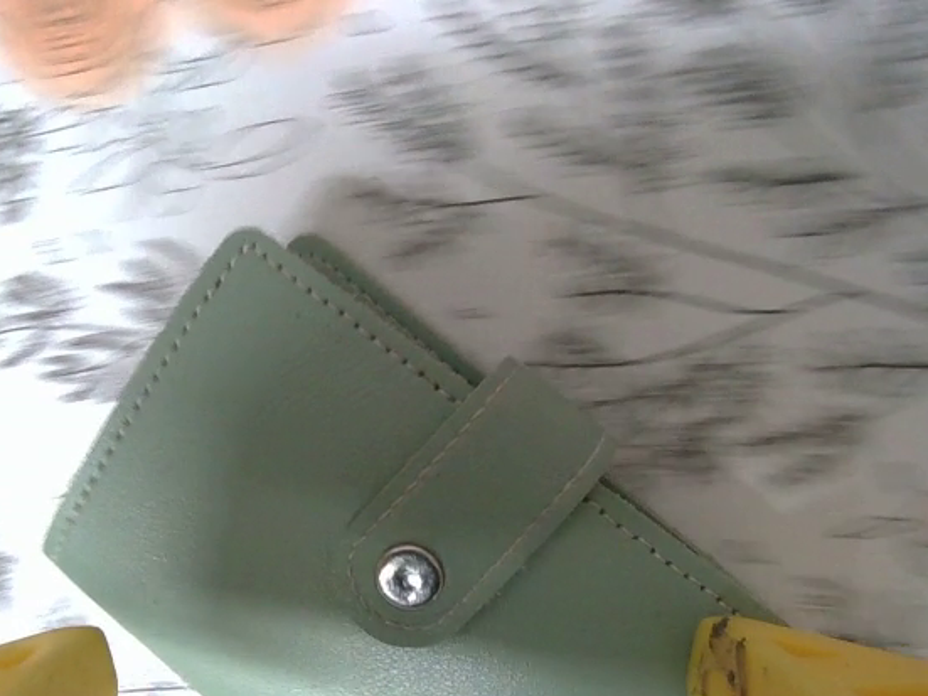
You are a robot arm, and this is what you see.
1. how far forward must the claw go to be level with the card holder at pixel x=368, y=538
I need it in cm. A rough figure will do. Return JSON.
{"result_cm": 1}
